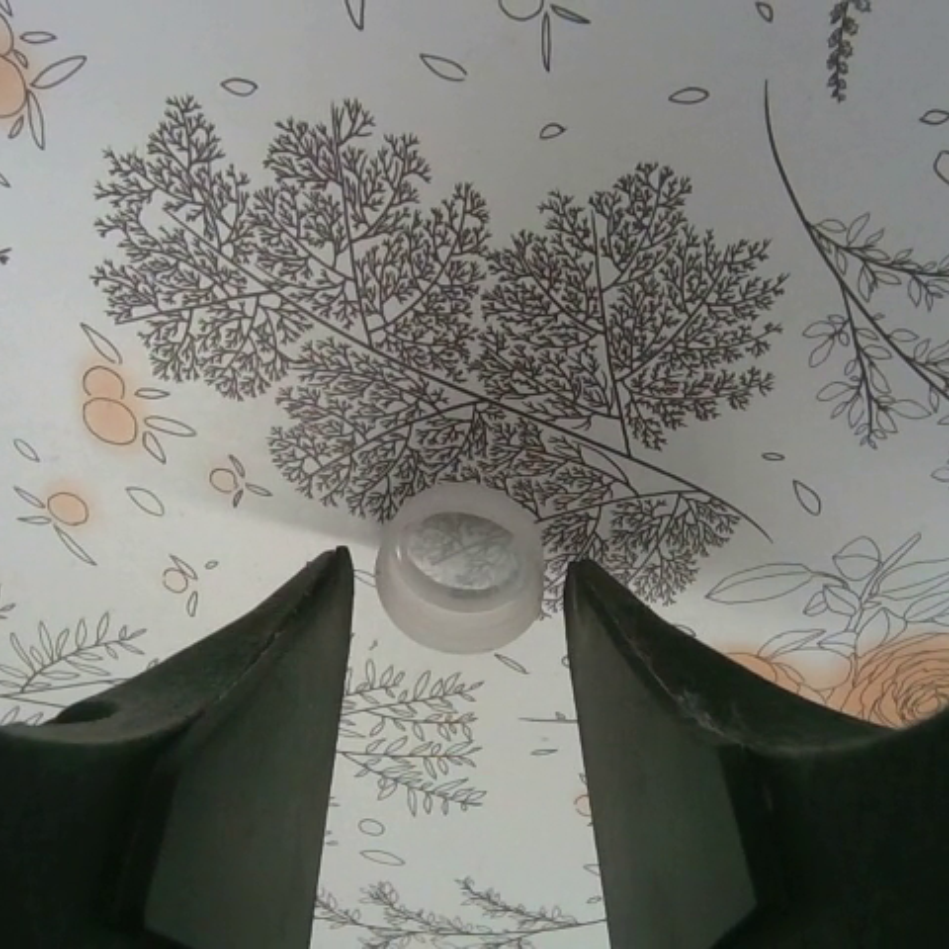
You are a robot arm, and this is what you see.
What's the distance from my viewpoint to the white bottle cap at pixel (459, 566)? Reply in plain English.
The camera is 15.1 cm from the white bottle cap at pixel (459, 566).
